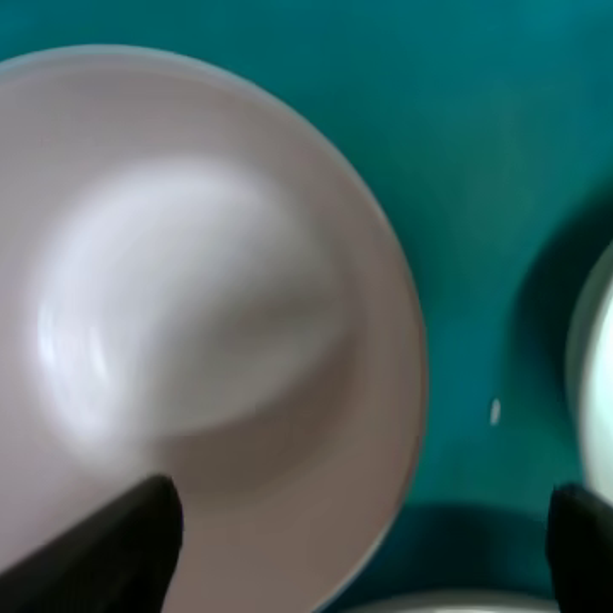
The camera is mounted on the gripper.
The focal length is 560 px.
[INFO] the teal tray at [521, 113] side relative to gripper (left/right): right
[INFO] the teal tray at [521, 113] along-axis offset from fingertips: 2.9 inches
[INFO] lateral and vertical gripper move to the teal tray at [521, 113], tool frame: right: 1.6 inches / up: 2.2 inches
